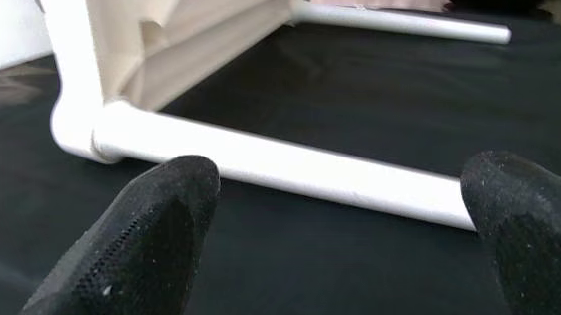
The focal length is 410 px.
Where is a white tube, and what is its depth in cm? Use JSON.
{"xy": [402, 22], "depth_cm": 63.3}
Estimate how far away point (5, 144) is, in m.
0.326
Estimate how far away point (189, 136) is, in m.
0.265
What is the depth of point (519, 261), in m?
0.078
